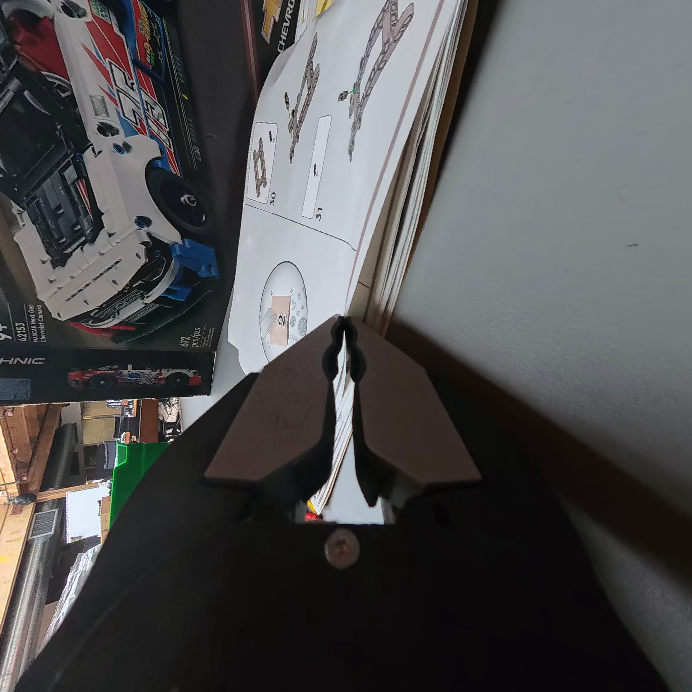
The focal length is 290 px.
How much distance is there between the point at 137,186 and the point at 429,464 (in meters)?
0.32

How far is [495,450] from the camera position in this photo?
0.07 metres

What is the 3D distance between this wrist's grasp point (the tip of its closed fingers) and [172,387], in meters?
0.34

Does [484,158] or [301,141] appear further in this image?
[301,141]

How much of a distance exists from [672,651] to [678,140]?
0.356ft

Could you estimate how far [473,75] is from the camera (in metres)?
0.10

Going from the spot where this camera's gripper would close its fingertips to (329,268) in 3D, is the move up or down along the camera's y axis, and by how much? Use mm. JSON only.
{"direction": "up", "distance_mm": 28}

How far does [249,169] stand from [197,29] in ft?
0.30

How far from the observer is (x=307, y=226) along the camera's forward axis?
181 millimetres

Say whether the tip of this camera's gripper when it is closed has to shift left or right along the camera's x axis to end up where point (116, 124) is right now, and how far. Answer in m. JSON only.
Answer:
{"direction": "left", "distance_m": 0.177}

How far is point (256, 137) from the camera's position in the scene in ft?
0.77

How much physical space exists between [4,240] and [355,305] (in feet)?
1.02

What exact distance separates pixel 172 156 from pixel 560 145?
11.45 inches

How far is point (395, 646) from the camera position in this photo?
0.04 m

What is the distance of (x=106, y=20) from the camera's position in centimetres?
19.2

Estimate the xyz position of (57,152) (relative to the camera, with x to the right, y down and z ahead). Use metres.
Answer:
(-0.220, -0.147, 0.222)

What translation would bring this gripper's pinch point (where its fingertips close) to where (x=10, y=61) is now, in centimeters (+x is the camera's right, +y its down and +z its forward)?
(-21.6, -16.9, 3.5)

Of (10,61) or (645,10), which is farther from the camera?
(10,61)

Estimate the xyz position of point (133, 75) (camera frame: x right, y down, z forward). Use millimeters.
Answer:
(-156, -198, 213)

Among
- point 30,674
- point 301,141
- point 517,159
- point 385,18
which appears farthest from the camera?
point 301,141

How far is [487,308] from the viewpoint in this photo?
3.78 inches

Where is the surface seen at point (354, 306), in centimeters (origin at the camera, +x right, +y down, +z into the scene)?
(0.4, -1.9, 13.8)

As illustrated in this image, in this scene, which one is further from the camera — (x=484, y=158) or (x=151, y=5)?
(x=151, y=5)

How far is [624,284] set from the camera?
0.07 m

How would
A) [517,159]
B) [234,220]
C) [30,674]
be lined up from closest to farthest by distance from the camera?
[30,674], [517,159], [234,220]

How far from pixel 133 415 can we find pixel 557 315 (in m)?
5.69

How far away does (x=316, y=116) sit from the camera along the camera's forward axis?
6.61 inches
